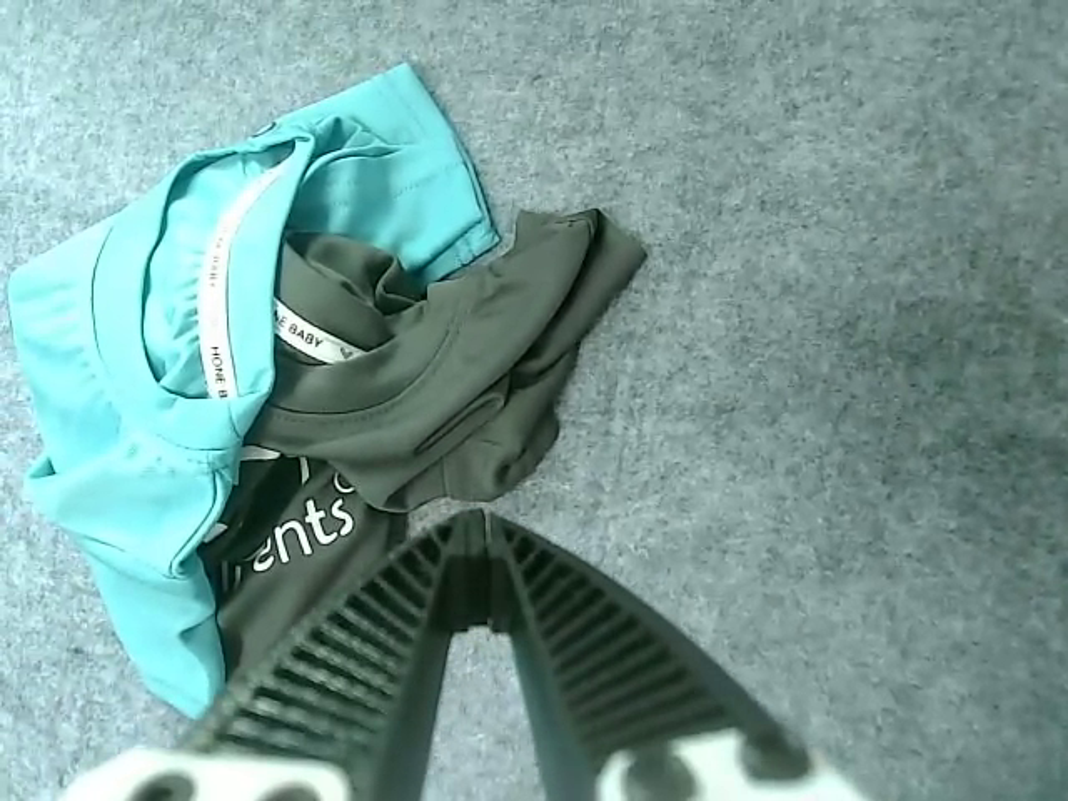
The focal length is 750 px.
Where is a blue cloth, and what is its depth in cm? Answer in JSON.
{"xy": [142, 321], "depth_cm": 27.1}
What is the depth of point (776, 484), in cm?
27.2
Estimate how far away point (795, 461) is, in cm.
27.1
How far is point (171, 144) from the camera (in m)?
0.363
